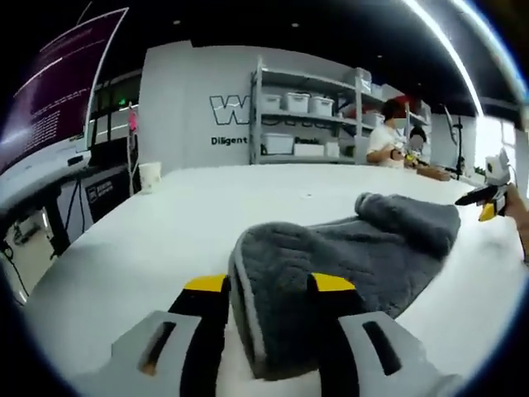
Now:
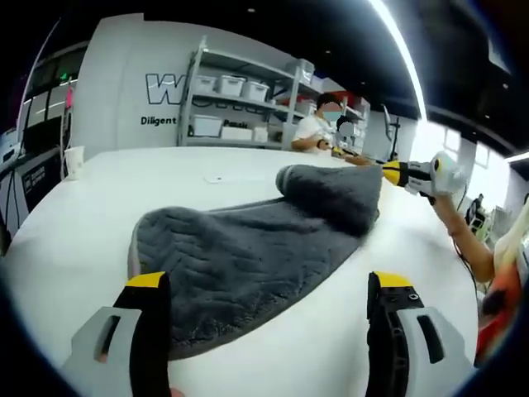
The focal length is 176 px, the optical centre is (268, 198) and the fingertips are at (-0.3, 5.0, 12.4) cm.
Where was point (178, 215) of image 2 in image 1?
[286, 230]
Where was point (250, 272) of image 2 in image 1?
[365, 284]
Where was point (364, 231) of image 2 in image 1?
[445, 253]
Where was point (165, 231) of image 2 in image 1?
[273, 247]
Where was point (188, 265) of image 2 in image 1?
[304, 280]
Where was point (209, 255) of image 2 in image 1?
[324, 270]
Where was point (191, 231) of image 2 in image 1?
[301, 247]
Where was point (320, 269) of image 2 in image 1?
[422, 281]
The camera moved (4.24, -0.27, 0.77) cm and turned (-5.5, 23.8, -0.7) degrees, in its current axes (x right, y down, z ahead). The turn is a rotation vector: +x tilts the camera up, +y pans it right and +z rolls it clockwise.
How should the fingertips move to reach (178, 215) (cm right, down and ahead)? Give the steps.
In image 1: (286, 230)
Lens distortion: too large to triangulate
Depth ≈ 18.4 cm
Right of the camera ≈ -10.3 cm
Down from the camera ≈ 1.9 cm
Offset = (right, down, depth) − fingertips = (-10.3, 1.9, 18.4) − (-0.3, 5.0, 12.4) = (-10.0, -3.1, 6.0) cm
Between the fingers? no
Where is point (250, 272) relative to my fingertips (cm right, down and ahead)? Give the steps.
In image 1: (365, 284)
Lens distortion: too large to triangulate
Depth ≈ 14.6 cm
Right of the camera ≈ -1.6 cm
Down from the camera ≈ 6.6 cm
Offset = (right, down, depth) − fingertips = (-1.6, 6.6, 14.6) − (-0.3, 5.0, 12.4) = (-1.3, 1.6, 2.2) cm
Between the fingers? no
